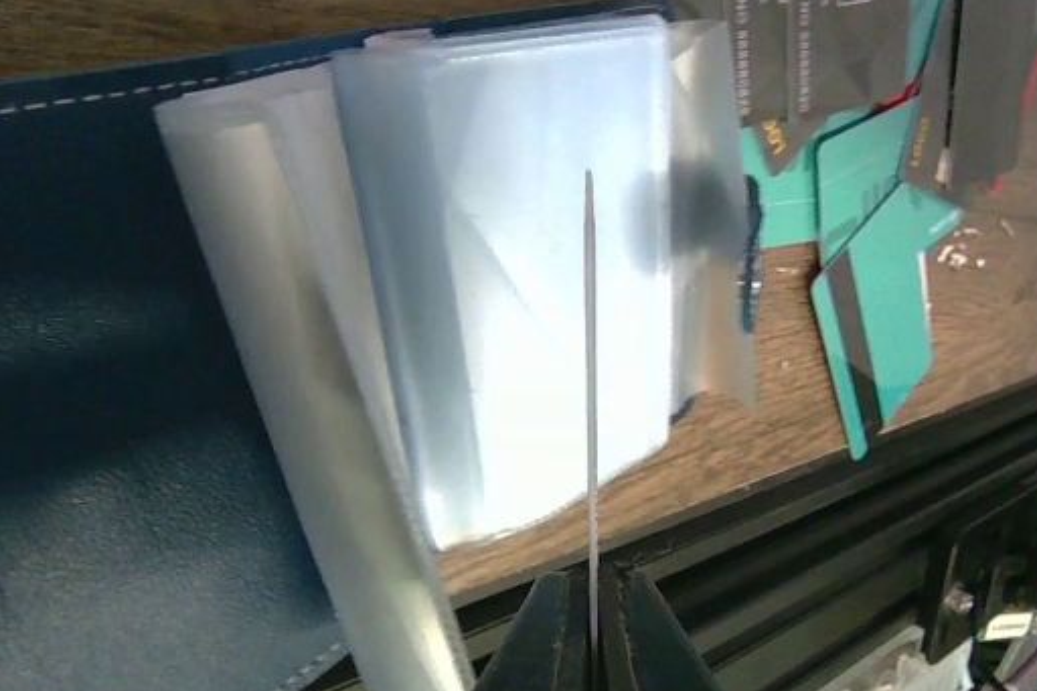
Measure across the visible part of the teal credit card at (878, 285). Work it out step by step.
True size: about 8.8 cm
Edge pixels: (848, 439), (899, 185)
Size in the image = sqrt((899 - 848)^2 + (439 - 185)^2) = 259 px
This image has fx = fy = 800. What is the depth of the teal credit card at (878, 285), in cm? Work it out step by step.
Depth = focal length * true size / size in the image = 800 * 8.8 / 259 = 27.2 cm
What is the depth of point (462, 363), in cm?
15.0
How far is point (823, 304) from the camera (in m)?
0.24
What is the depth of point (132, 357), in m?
0.12
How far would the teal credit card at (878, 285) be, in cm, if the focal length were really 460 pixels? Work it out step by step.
Depth = focal length * true size / size in the image = 460 * 8.8 / 259 = 15.6 cm
